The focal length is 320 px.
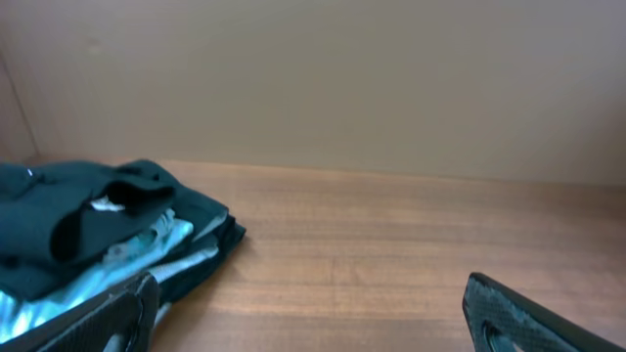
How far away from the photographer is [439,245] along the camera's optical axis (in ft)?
1.815

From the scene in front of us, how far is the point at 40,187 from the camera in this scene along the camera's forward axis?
1.059ft

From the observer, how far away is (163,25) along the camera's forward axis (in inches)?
22.07

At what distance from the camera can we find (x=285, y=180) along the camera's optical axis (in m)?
0.682

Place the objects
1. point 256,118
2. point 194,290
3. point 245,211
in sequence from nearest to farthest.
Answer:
point 194,290, point 245,211, point 256,118

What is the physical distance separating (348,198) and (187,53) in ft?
1.361

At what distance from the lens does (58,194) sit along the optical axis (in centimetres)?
31.6

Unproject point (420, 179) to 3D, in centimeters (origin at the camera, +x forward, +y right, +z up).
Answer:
(73.7, 24.6, -0.5)

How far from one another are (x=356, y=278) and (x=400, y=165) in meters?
0.350

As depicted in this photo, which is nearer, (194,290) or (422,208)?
(194,290)

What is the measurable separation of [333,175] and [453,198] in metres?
0.266

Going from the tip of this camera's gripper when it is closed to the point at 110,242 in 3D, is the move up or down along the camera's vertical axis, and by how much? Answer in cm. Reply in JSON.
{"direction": "down", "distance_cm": 2.8}

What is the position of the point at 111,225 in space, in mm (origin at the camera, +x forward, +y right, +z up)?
(312, -201, -48)

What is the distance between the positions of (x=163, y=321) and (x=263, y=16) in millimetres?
502

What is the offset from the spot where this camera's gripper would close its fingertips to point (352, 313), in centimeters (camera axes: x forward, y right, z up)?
(32.7, 5.2, -14.8)

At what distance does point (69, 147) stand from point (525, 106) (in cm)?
98.6

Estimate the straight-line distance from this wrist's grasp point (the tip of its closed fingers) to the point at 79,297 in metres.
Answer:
0.283

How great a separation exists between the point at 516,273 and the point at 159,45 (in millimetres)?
735

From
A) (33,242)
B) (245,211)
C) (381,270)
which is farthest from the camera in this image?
(245,211)

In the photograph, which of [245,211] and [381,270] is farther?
[245,211]

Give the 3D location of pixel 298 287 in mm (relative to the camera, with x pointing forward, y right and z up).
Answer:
(449, -21, -157)

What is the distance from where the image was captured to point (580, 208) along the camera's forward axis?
69.9cm

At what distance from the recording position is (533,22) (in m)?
0.580

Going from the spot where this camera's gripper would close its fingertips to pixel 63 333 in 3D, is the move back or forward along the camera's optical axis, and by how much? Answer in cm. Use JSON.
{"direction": "back", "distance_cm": 3.4}

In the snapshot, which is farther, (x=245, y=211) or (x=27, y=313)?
(x=245, y=211)

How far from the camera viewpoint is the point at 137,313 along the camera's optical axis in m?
0.085

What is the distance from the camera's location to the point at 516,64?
0.622m
